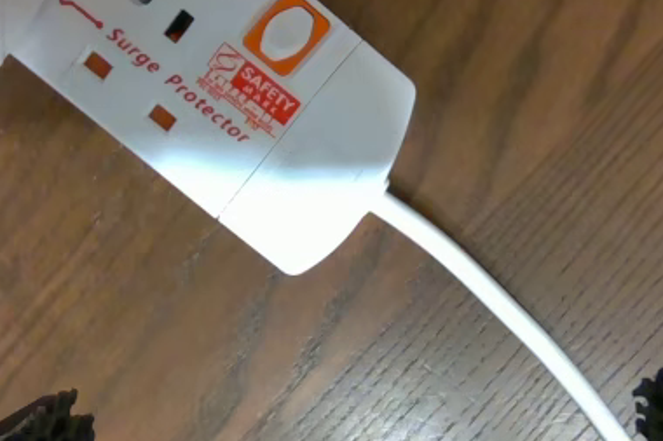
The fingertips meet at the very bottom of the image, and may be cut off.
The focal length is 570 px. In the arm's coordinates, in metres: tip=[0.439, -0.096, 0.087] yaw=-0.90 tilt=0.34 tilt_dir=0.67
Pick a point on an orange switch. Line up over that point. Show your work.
Orange switch: at (288, 32)
Spot straight below the gripper: (344, 309)
Error right in the image ≈ -0.015 m
Error up in the image ≈ 0.082 m
Image right, in the arm's axes = (cos(yaw), sin(yaw)) = (cos(-0.90), sin(-0.90)) = (0.622, -0.783)
Image up, in the arm's axes = (-sin(yaw), cos(yaw)) = (0.783, 0.622)
Move = error right × image right + error up × image up = -0.015 × (0.622, -0.783) + 0.082 × (0.783, 0.622) = (0.055, 0.063) m
New position = tip + move = (0.439, -0.096) + (0.055, 0.063) = (0.494, -0.033) m
Distance to move = √(0.055² + 0.063²) = 0.084 m
Lined up already (within 0.02 m)? 0.084 ≥ 0.02, so no
